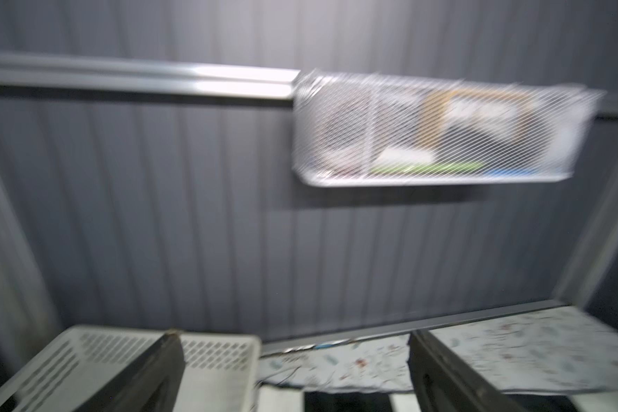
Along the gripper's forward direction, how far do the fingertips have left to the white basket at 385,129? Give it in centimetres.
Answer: 23.5
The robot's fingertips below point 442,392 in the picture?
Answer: no
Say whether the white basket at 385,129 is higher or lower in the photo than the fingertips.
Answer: higher
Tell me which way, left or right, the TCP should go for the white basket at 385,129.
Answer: right
